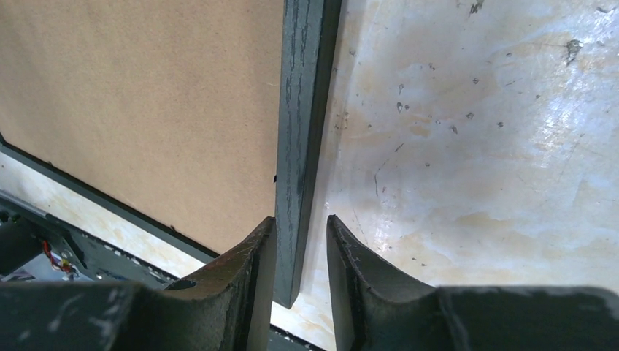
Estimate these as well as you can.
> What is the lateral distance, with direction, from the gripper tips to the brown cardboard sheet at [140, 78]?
left by 85 mm
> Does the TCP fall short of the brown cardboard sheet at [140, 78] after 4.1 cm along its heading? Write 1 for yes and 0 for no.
1
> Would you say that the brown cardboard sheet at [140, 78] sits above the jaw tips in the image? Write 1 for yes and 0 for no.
1
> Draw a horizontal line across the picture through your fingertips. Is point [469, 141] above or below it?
above
